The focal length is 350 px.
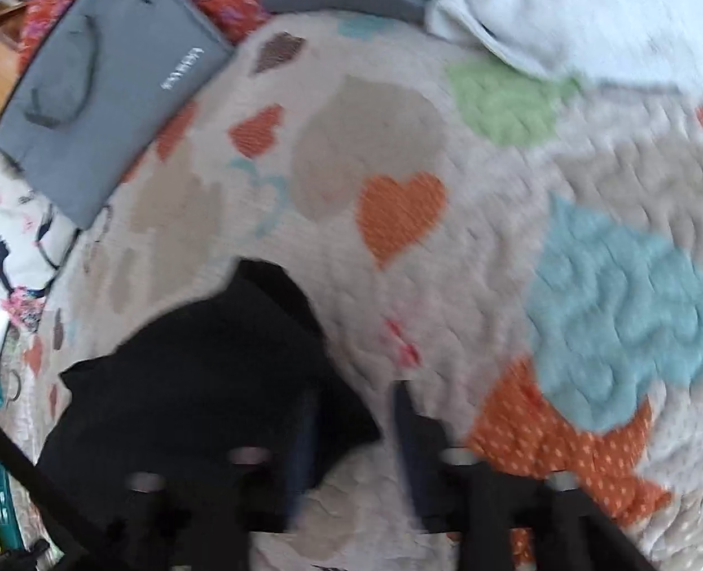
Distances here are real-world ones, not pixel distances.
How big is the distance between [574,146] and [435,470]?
0.152 metres

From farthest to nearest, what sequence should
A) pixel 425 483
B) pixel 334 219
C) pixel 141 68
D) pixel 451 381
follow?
1. pixel 141 68
2. pixel 334 219
3. pixel 451 381
4. pixel 425 483

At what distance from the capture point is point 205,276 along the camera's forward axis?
233 millimetres

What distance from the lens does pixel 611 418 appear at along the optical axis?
0.296 feet

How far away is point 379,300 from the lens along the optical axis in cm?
16.2

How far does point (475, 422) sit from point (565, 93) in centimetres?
17.2

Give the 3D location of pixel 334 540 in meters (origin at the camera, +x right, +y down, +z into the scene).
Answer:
(-0.008, 0.124, 0.136)

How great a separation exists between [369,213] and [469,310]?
0.079 meters

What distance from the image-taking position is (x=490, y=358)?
12.6 cm

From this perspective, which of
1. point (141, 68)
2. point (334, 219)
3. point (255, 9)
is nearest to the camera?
point (334, 219)

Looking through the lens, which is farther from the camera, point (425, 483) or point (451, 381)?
point (451, 381)

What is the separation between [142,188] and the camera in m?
0.355

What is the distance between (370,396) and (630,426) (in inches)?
4.31

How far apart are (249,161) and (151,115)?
0.254 meters

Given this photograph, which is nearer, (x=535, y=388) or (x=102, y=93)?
(x=535, y=388)

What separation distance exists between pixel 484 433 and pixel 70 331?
1.828ft

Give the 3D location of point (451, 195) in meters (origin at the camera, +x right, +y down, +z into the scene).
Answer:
(0.049, -0.044, 0.161)

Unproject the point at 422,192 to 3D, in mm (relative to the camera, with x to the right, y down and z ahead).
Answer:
(36, -48, 171)

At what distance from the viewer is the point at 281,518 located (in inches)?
2.36

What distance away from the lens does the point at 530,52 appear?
5.35 inches

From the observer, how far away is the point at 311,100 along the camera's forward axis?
9.82 inches

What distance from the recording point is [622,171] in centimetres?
11.3

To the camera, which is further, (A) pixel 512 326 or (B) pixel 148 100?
(B) pixel 148 100
